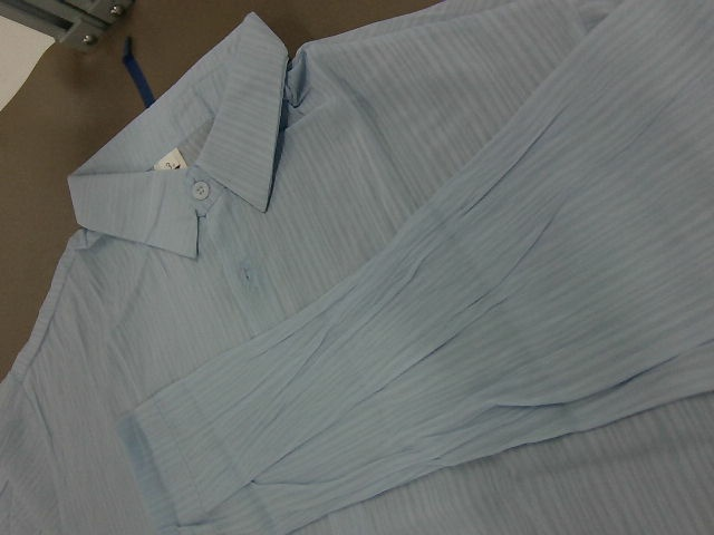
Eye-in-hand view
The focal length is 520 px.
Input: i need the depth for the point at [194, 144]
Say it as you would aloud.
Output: thirty-six centimetres
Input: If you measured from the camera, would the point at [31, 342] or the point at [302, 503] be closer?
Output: the point at [302, 503]
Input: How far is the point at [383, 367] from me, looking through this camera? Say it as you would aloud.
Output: thirty centimetres
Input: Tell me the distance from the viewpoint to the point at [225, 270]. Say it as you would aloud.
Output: thirty-five centimetres
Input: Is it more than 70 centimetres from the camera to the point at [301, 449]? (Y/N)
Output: N
